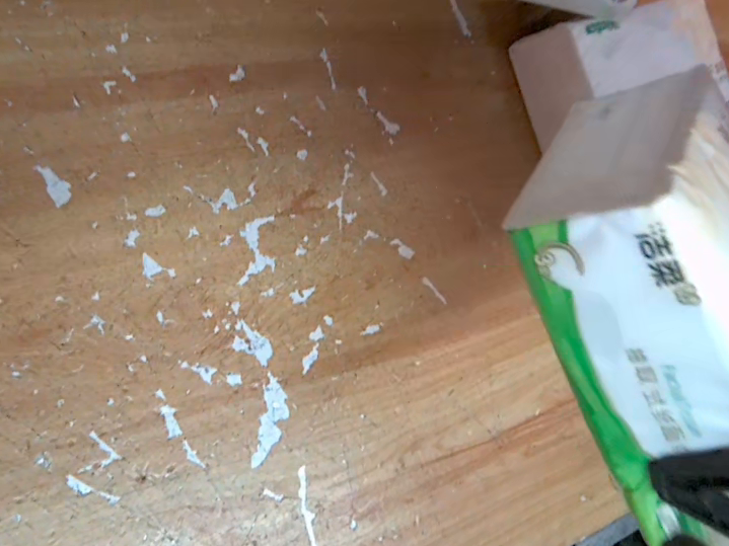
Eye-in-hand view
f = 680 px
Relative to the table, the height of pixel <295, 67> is 0.000 meters.
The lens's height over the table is 0.302 meters.
